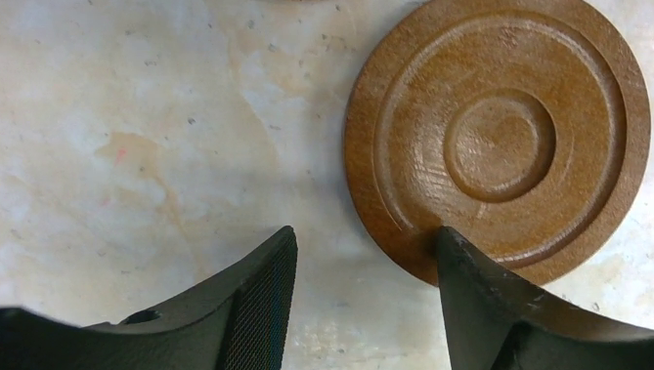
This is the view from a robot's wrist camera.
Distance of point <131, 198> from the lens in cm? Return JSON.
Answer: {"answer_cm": 15.5}
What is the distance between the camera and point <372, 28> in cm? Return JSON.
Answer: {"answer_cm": 14.5}
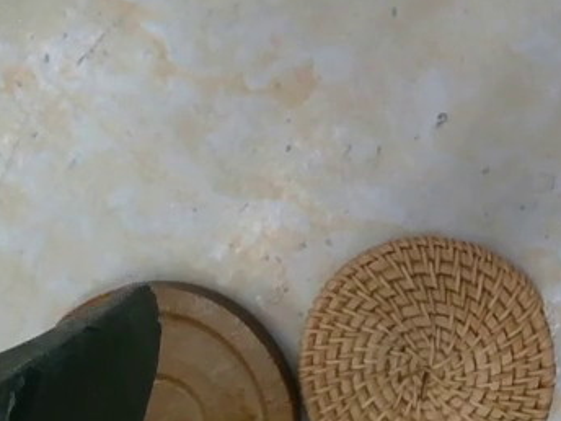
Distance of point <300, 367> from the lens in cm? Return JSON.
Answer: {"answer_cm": 27.1}
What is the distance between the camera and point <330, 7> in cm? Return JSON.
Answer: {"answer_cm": 26.8}
